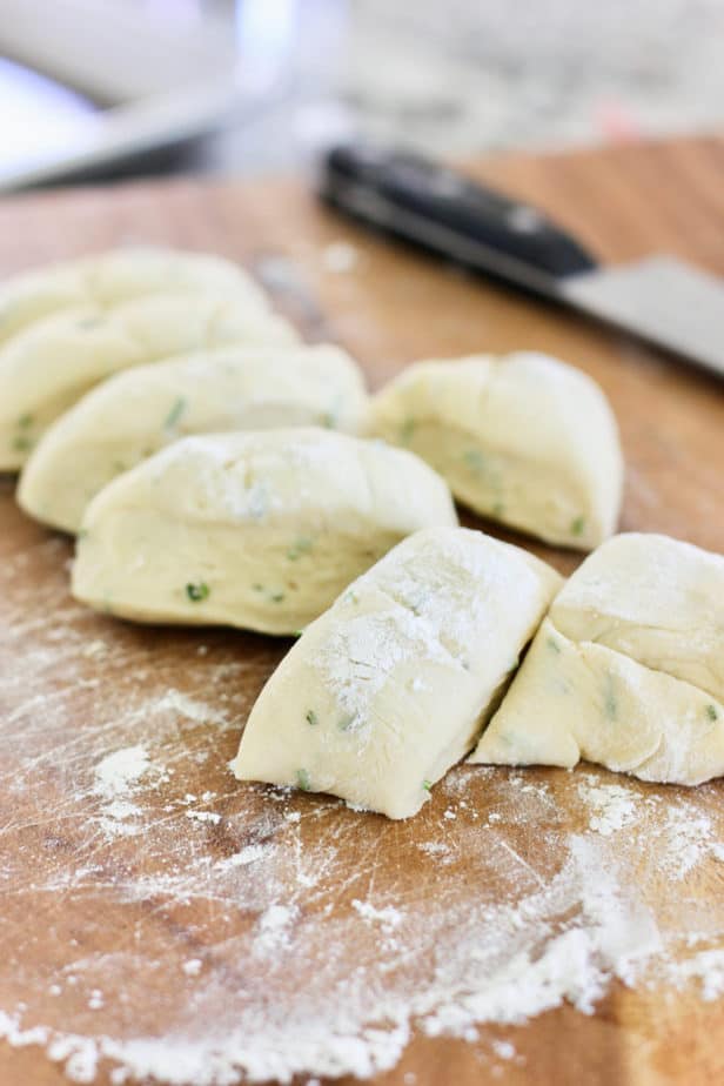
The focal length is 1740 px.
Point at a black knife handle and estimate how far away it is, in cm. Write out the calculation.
Position in the image: (453, 215)
Edges: (323, 163), (591, 269)
Size in pixels = sqrt((591 - 323)**2 + (269 - 163)**2) = 288 px
Actual size ~ 10.8 cm
Depth = focal length * actual size / size in pixels = 1740 * 10.8 / 288 = 65.2 cm
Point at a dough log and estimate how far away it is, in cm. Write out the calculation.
Position in the image: (249, 527)
Edges: (73, 569), (447, 488)
Size in pixels = sqrt((447 - 73)**2 + (569 - 488)**2) = 383 px
Actual size ~ 10.4 cm
Depth = focal length * actual size / size in pixels = 1740 * 10.4 / 383 = 47.2 cm
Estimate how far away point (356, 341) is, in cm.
61.0
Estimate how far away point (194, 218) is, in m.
0.690
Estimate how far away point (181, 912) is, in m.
0.420
